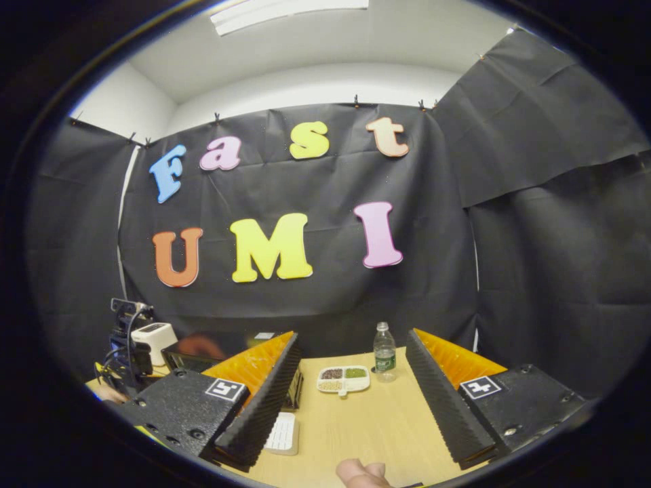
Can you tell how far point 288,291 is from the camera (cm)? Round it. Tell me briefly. Relative to the camera, point 288,291 sits at a depth of 88 cm.
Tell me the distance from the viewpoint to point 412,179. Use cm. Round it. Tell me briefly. Along the camera's viewing axis, point 412,179 is 89 cm out.
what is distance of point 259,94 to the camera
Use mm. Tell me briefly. The camera sees point 259,94 at a depth of 996 mm.
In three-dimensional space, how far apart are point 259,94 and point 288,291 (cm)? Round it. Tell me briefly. The straight-line distance between point 259,94 and point 288,291 is 130 cm.
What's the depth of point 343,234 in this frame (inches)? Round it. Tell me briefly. Along the camera's viewing axis, point 343,234 is 36 in out.
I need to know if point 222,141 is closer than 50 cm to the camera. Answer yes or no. No
